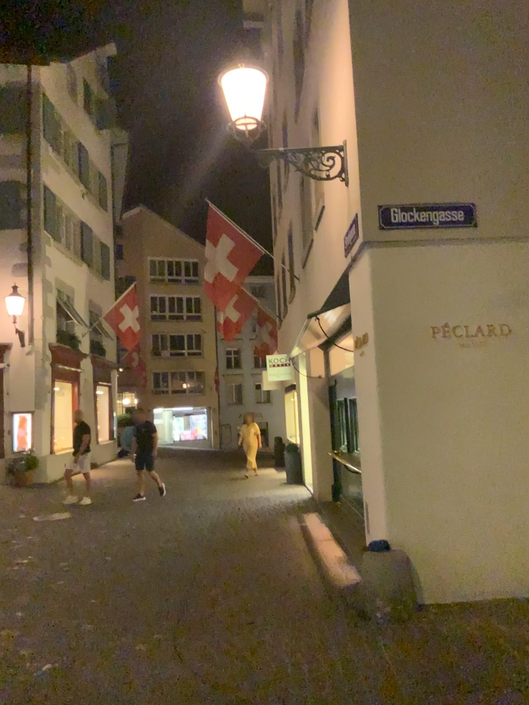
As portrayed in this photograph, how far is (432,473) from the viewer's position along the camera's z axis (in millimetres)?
4812

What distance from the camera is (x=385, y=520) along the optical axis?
4965mm

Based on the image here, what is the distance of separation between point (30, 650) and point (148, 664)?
0.85m

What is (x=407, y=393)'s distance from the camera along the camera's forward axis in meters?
4.89

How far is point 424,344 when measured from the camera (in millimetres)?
4922

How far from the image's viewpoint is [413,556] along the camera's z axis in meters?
4.92

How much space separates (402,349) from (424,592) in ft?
6.69

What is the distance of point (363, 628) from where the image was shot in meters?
4.18

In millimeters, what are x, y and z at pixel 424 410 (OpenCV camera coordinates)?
(1326, 540, 4848)

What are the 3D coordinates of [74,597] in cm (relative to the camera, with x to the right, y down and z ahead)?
(-155, 208, 483)

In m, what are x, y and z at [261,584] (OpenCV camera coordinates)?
(-0.01, 2.02, 4.97)

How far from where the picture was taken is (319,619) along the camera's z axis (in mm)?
4312

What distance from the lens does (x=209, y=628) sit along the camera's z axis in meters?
4.31

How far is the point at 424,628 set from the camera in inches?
163
